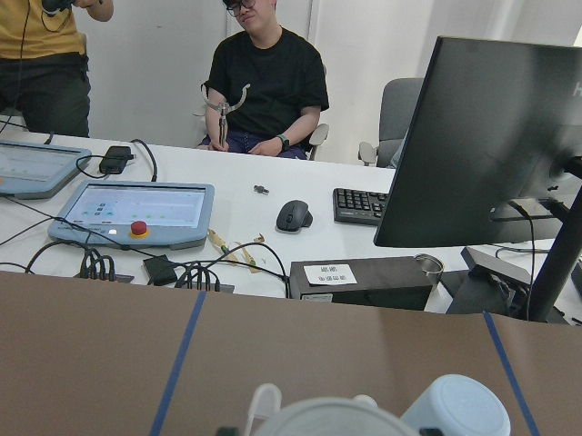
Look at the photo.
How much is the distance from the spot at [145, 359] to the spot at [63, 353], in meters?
Just about 0.094 meters.
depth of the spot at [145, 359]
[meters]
It's 0.483 meters away.
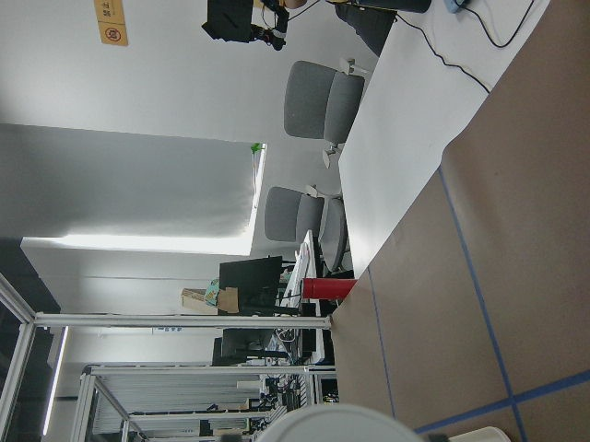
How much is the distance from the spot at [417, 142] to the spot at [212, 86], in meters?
Just about 2.150 meters.
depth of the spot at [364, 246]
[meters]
It's 1.437 meters away.
